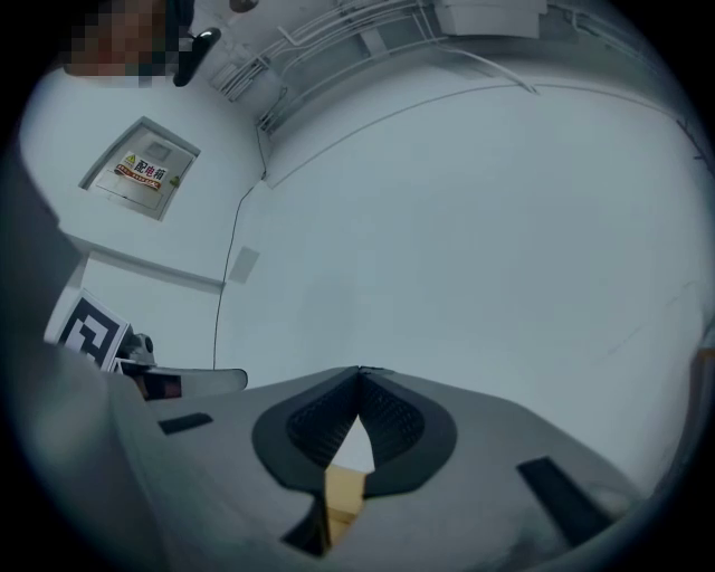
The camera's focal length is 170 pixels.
Q1. Is pixel 274,272 at a shallower depth than pixel 304,151?
A1. Yes.

Q2. which is nearer, pixel 364,337 or pixel 293,146
A2. pixel 364,337

Q3. Which of pixel 256,311 and pixel 379,304 is at the greater distance from the camera?
A3. pixel 256,311

Q4. Distance of pixel 397,222 from camera < 23 cm?
A4. No.

Q5. Work out how far pixel 379,304 is from pixel 397,222. Report lengths in cm.
A5. 24

